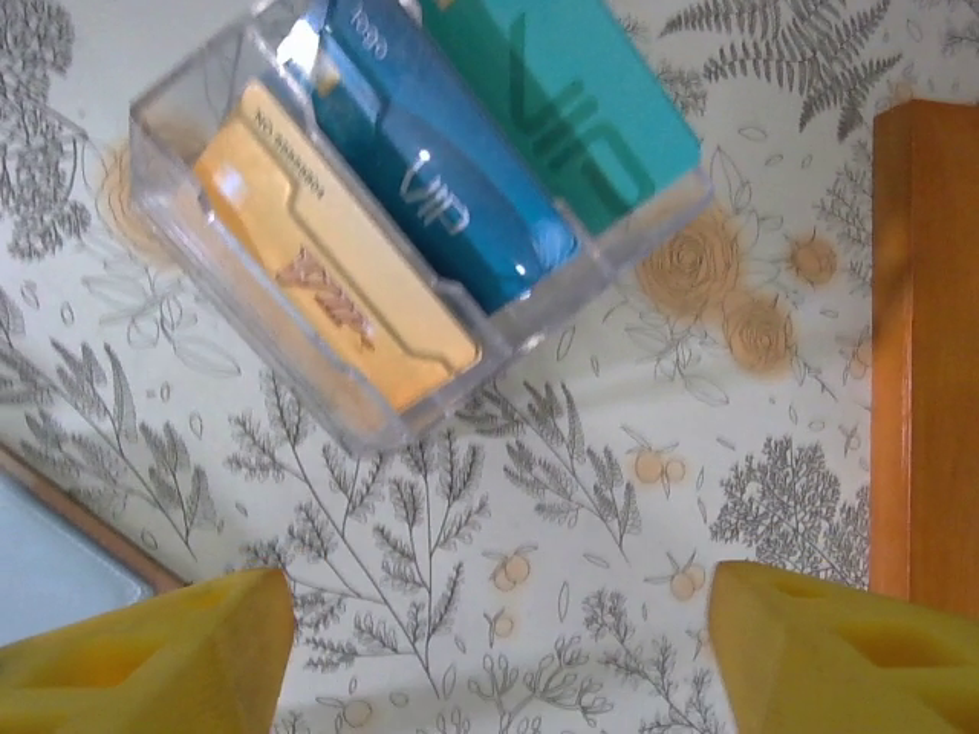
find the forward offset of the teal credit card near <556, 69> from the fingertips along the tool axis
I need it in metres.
Roughly 0.096m ahead of the tips.
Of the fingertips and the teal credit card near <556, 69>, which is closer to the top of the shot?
The teal credit card near <556, 69> is nearer the top of the shot than the fingertips.
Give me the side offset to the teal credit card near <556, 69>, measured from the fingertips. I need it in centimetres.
Around 1.5cm to the right.
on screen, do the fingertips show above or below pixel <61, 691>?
The fingertips appear above pixel <61, 691> in the photo.
